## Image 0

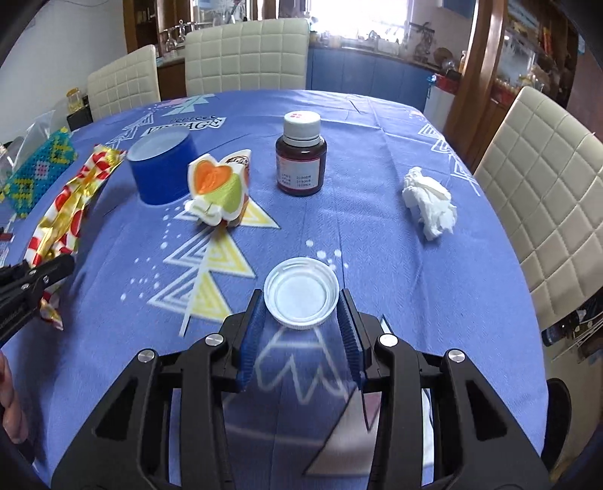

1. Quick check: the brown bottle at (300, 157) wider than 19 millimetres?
Yes.
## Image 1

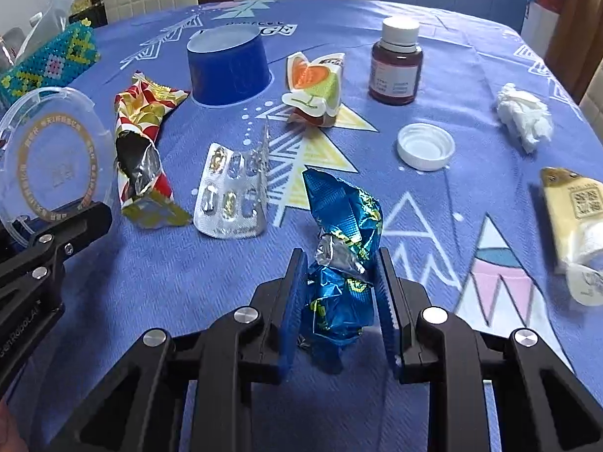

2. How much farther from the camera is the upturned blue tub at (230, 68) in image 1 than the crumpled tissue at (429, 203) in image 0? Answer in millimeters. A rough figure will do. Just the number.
71
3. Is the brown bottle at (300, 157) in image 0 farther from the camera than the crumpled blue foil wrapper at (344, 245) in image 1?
Yes.
